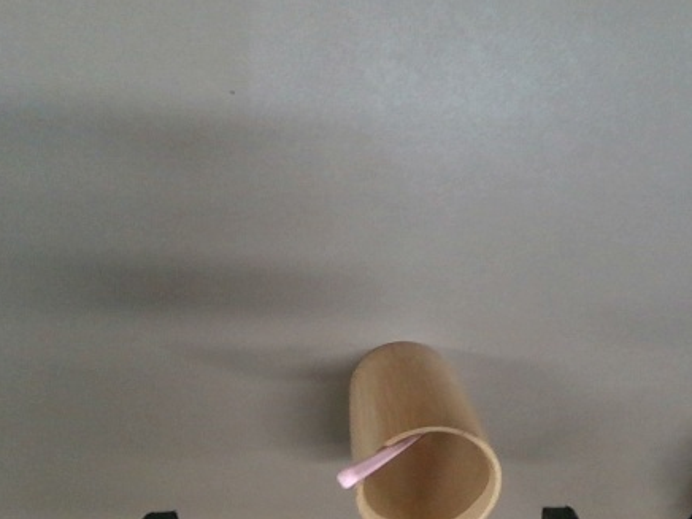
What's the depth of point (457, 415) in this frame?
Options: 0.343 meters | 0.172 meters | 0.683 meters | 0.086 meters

0.343 meters

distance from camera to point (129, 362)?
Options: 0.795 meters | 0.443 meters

0.443 meters

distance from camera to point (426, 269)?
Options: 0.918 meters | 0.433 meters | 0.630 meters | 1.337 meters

0.433 meters

